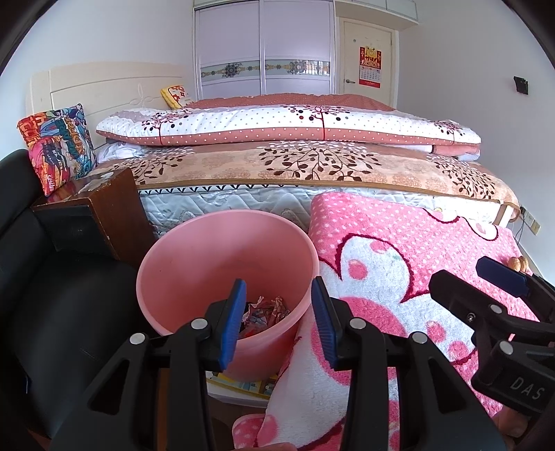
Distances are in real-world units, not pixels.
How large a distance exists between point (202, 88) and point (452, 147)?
2.76 meters

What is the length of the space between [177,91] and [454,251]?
2016 millimetres

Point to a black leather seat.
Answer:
(52, 295)

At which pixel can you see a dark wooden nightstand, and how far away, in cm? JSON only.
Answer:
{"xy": [114, 208], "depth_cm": 42.5}

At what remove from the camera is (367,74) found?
2449 mm

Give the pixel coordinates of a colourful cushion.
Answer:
(59, 146)

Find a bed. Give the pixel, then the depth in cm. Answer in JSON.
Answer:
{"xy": [295, 167], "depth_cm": 55.2}

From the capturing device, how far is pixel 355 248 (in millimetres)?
292

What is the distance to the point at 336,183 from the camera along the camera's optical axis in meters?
0.53

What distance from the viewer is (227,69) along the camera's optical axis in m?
2.07

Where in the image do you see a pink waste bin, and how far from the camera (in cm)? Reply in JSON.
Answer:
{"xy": [180, 264], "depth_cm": 30.2}

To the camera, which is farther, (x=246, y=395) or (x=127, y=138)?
(x=127, y=138)

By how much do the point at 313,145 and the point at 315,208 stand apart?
0.39m

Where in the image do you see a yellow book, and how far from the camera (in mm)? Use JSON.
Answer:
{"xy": [243, 386], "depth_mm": 304}

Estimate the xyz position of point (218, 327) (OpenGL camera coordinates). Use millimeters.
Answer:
(-25, -41, -79)

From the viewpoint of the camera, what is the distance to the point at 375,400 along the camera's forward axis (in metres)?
0.04

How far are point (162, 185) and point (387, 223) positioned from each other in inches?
22.61

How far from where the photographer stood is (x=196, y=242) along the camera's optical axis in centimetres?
31.9

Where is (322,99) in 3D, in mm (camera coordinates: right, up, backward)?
(337, 989, -1399)

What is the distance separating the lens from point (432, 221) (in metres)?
0.34

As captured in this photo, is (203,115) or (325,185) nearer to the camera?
(325,185)

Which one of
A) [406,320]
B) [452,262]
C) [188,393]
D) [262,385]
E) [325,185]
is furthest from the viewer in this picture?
[325,185]

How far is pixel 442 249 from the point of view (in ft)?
0.93
